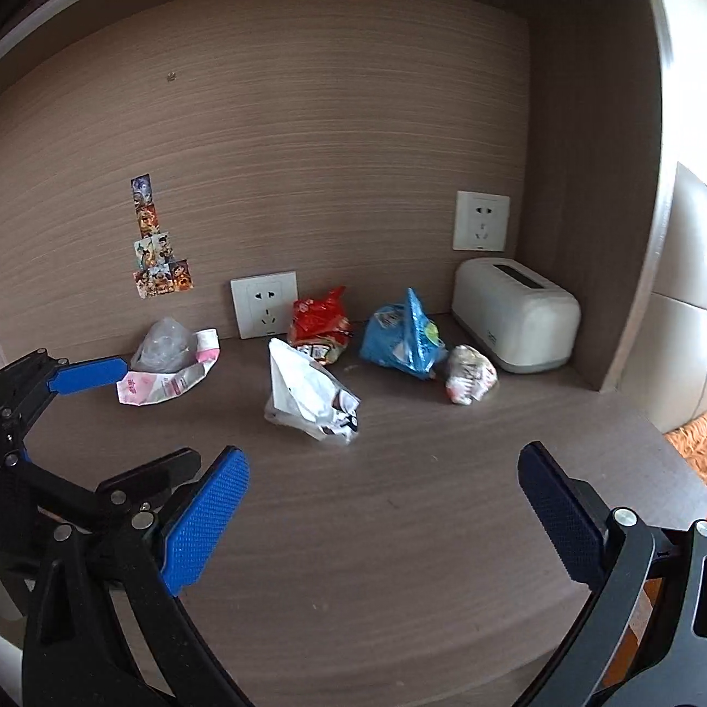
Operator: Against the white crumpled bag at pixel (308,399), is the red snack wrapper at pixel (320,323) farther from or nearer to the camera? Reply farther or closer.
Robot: farther
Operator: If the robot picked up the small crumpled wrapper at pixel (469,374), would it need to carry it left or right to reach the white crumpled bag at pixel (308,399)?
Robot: left
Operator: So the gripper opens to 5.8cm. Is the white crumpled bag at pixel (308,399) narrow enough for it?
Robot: nope
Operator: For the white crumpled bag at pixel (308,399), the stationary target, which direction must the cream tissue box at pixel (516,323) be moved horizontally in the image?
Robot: left
